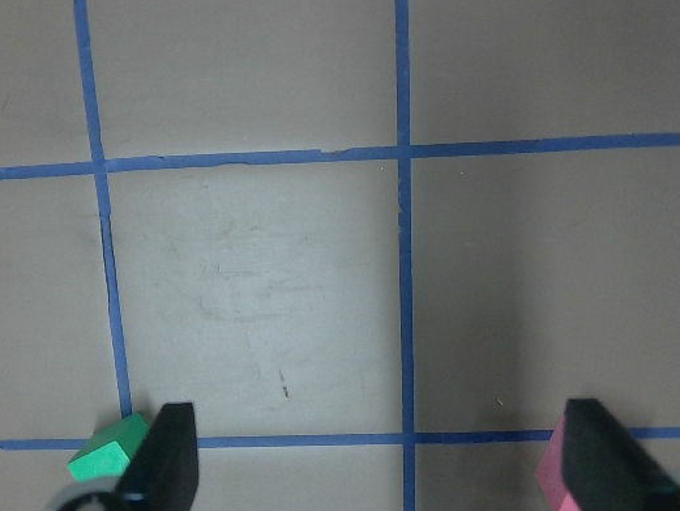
Can you tell me how I should move the hand, sideways, vertically and forward or back, to get to the green cube seen at (106, 455)? Reply in plain English.
=> 202 millimeters to the left, 181 millimeters down and 295 millimeters forward, relative to the hand.
Gripper-to-pink cube seen at (550, 471) alignment offset, please. Answer in a sentence.
=> I'd say 156 millimeters to the right and 197 millimeters down.
Would the pink cube seen at (550, 471) remain out ahead of the end effector after it moves 200 millimeters forward? Write 1 for yes and 0 for no.
=> 1
